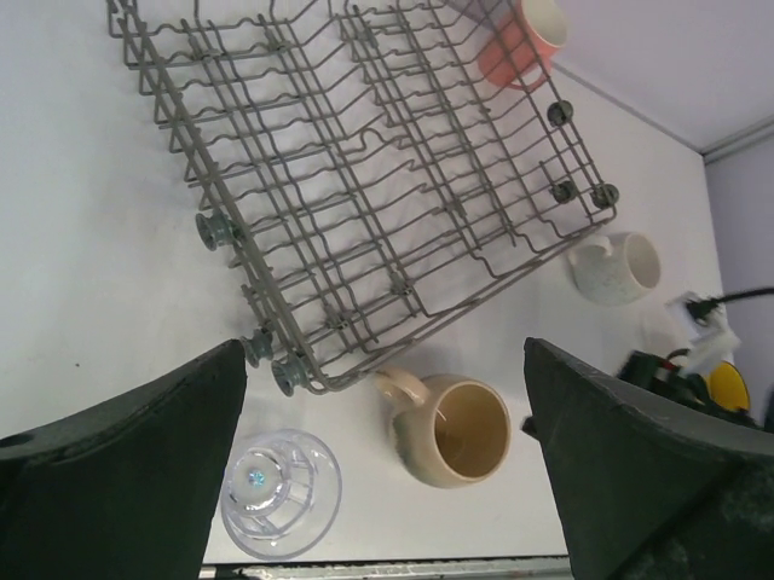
[request] The handle located at column 399, row 386 — depth? Use centimeters. Roughly is fine.
[reply] It's roughly 40 centimeters from the lens.
[request] How wide does the hand have to open to take the tan mug located at column 450, row 425? Use centimeters. Roughly is fine.
[reply] Looks like 11 centimeters.
[request] Estimate depth: the tan mug located at column 450, row 425. Use centimeters. Roughly is fine.
[reply] The tan mug located at column 450, row 425 sits about 46 centimeters away.
[request] Give me the width of the white mug located at column 617, row 268, please. Use centimeters. Roughly is fine.
[reply] About 11 centimeters.
